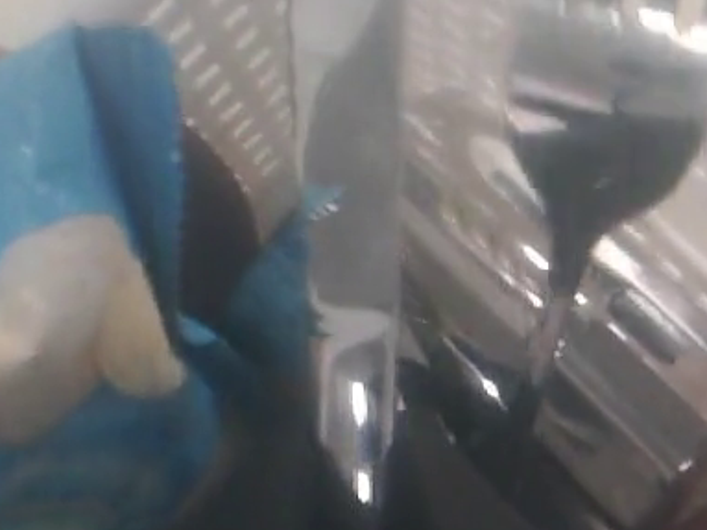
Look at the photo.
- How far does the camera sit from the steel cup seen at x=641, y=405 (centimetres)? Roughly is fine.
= 14
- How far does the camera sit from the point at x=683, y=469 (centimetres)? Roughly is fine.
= 14
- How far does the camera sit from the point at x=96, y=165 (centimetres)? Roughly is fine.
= 9
